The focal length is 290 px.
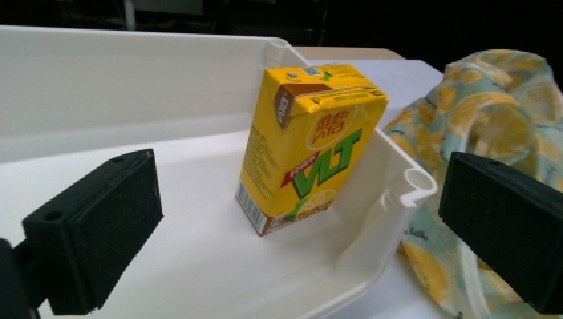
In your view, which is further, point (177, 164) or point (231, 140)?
point (231, 140)

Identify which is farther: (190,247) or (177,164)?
(177,164)

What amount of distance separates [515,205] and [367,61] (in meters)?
0.49

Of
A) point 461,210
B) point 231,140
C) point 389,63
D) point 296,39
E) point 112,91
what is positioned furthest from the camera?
point 296,39

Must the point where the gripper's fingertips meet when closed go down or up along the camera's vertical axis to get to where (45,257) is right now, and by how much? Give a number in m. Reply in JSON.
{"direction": "down", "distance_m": 0.017}

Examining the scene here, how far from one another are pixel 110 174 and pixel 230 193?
15.1 centimetres

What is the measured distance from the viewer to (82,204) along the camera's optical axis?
62 mm

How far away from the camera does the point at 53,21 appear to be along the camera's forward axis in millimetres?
1213

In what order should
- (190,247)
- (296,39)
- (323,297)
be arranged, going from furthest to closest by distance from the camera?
(296,39) → (190,247) → (323,297)

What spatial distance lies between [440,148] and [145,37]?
237 millimetres

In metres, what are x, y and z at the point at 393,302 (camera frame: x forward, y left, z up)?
(0.192, -0.075, -0.095)

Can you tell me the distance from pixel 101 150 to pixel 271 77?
0.16m

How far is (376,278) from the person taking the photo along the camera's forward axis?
16.7cm

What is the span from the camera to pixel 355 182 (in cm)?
20.9

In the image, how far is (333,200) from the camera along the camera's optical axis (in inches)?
9.10

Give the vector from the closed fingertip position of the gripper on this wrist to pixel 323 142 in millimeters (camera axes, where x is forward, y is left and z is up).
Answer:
(51, -14, 11)

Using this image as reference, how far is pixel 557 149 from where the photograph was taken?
0.866 feet

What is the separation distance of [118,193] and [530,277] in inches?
3.89

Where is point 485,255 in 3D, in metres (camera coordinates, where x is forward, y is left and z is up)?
(0.076, -0.054, -0.026)

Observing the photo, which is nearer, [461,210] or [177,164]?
[461,210]

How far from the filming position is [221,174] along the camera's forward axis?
23.6cm

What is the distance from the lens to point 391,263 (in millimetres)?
214

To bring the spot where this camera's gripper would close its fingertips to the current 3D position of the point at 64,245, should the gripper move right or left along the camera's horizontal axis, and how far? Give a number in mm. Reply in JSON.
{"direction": "left", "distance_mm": 52}

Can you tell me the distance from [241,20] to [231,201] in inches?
41.69

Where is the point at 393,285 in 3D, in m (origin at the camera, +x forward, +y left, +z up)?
(0.201, -0.079, -0.088)

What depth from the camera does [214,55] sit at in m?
0.24

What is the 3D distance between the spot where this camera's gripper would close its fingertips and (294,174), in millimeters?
56
